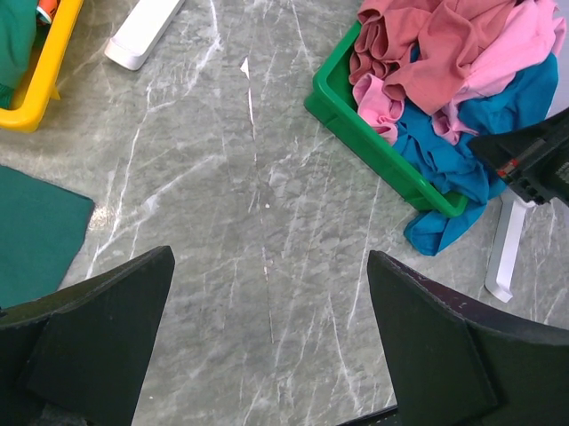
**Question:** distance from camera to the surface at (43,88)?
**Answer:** 25.6cm

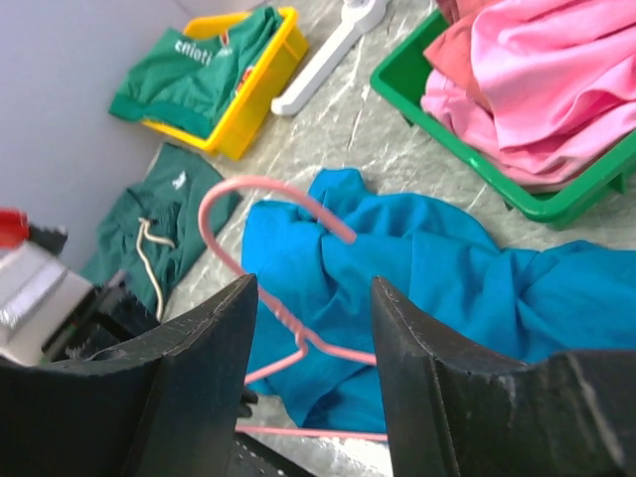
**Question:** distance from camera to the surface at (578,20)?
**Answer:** 27.1cm

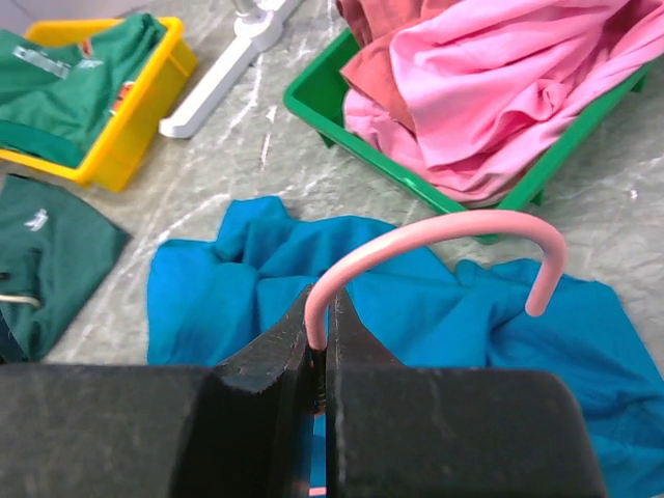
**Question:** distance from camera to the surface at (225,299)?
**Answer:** 30.2cm

